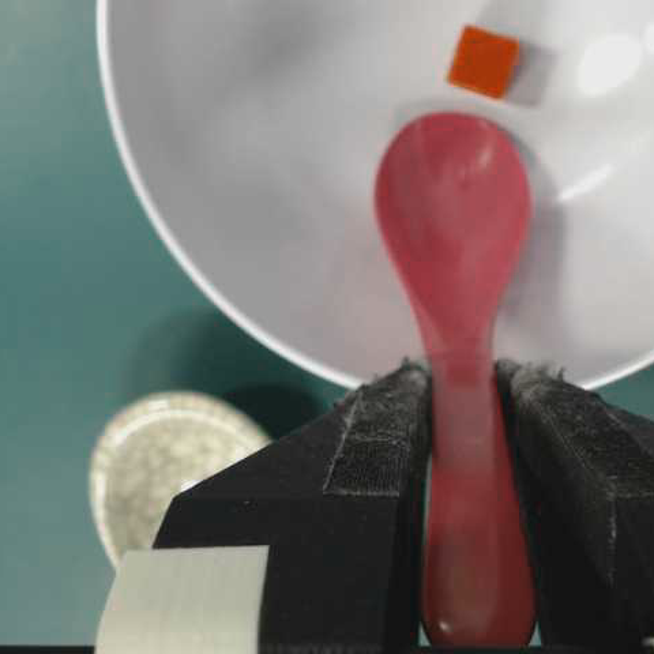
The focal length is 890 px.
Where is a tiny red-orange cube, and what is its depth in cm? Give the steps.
Pixel: (487, 55)
Edges: (455, 52), (513, 71)
Apparent size = √((513 − 455)² + (71 − 52)²) = 61 px
Real size ≈ 1.5 cm
Distance = focal length × real size / apparent size = 890 × 1.5 / 61 = 21.9 cm
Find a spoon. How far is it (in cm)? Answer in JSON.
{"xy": [484, 592], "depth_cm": 12.4}
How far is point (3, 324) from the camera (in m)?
0.28
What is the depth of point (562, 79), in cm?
23.1
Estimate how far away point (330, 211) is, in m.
0.23
